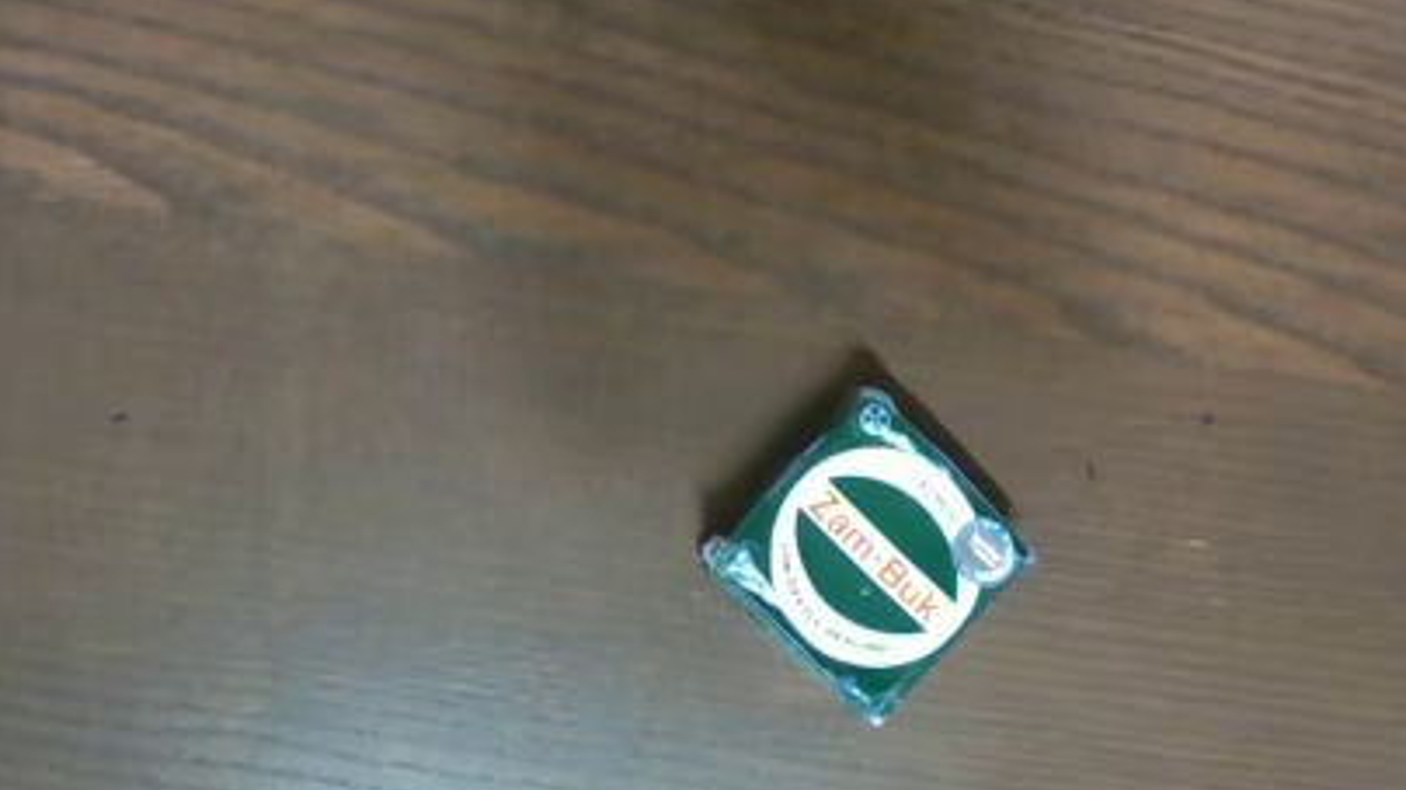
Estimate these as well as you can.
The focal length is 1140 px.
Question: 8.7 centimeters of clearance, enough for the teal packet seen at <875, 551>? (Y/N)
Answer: Y.

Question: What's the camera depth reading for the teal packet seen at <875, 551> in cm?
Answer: The estimated depth of the teal packet seen at <875, 551> from the camera is 29.0 centimeters.

